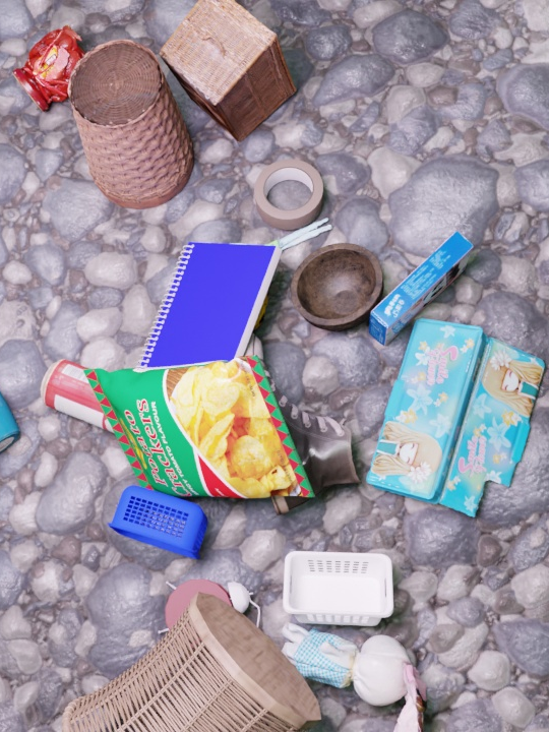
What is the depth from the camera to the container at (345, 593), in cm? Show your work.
Opposite edges: (282, 587), (393, 590)
True size across the line of sight ≈ 13.5 cm
Size in the image = sqrt((393 - 282)^2 + (590 - 587)^2) = 111 px
Focal length ≈ 930 px
Depth = focal length * true size / size in the image = 930 * 13.5 / 111 = 113.1 cm
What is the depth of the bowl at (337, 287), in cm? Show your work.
Opposite edges: (291, 287), (383, 287)
True size across the line of sight ≈ 12.0 cm
Size in the image = 383 - 291 = 92 px
Depth = focal length * true size / size in the image = 930 * 12.0 / 92 = 121.3 cm
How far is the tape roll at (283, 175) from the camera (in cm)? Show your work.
Opposite edges: (288, 159), (288, 230)
True size across the line of sight ≈ 9.8 cm
Size in the image = 230 - 159 = 71 px
Depth = focal length * true size / size in the image = 930 * 9.8 / 71 = 128.4 cm
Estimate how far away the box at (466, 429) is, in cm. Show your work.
Opposite edges: (478, 326), (424, 501)
True size across the line of sight ≈ 22.8 cm
Size in the image = sqrt((478 - 424)^2 + (501 - 326)^2) = 183 px
Depth = focal length * true size / size in the image = 930 * 22.8 / 183 = 115.9 cm
